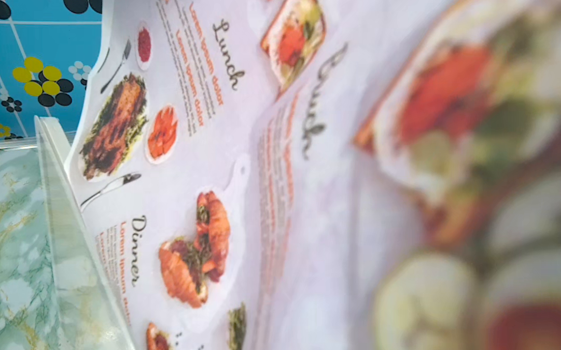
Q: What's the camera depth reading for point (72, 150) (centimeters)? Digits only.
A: 20.1
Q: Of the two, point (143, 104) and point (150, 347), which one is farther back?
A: point (143, 104)
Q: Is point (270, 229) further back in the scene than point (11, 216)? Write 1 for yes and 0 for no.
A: 0
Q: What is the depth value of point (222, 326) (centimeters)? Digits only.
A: 11.5
